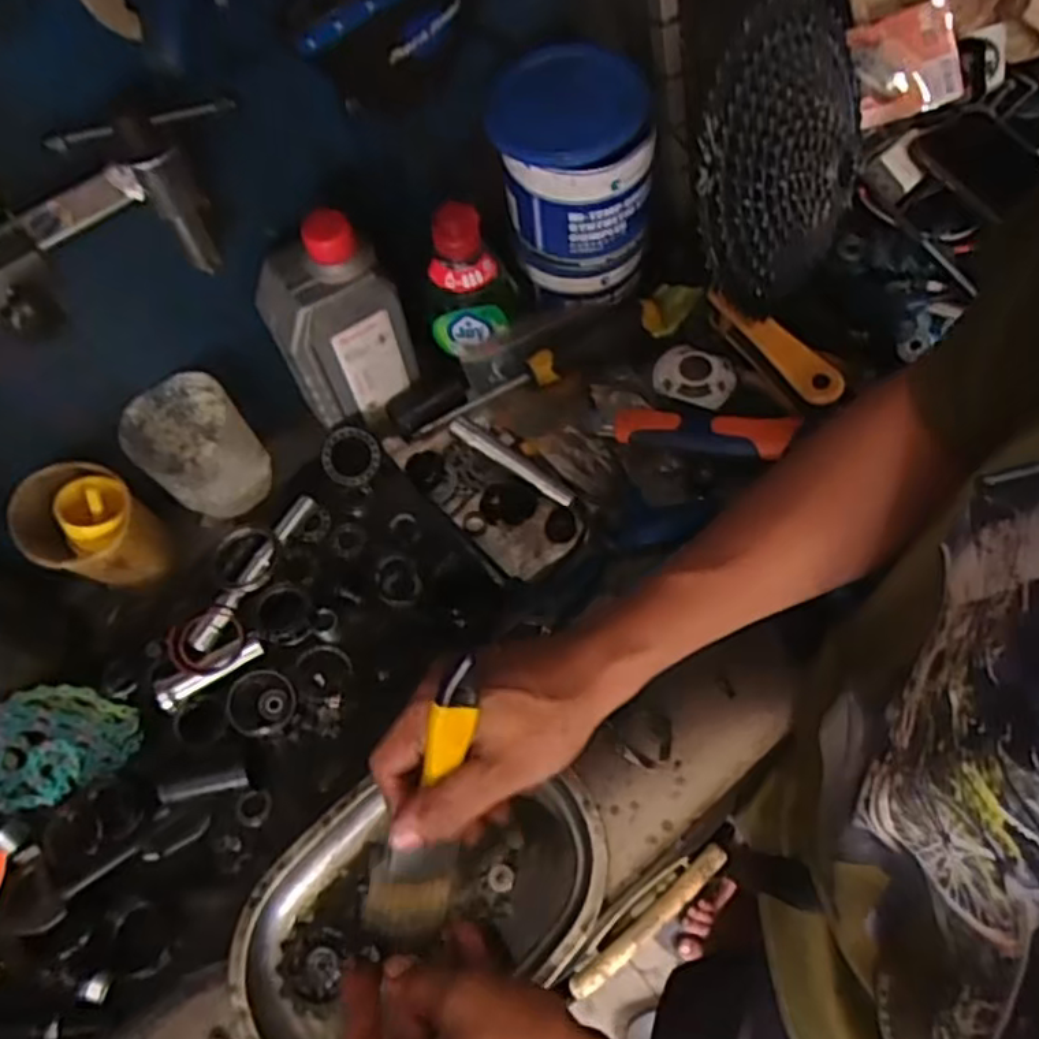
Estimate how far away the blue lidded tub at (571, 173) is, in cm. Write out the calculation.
Opposite edges: (570, 43), (570, 299)
Actual size: about 17.6 cm
Size in the image = 299 - 43 = 256 px
Focal length: about 840 px
Distance from the camera = focal length * actual size / size in the image = 840 * 17.6 / 256 = 57.8 cm
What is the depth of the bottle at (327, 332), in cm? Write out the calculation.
Opposite edges: (305, 217), (400, 395)
Actual size: about 13.5 cm
Size in the image = sqrt((400 - 305)^2 + (395 - 217)^2) = 202 px
Distance from the camera = focal length * actual size / size in the image = 840 * 13.5 / 202 = 56.1 cm
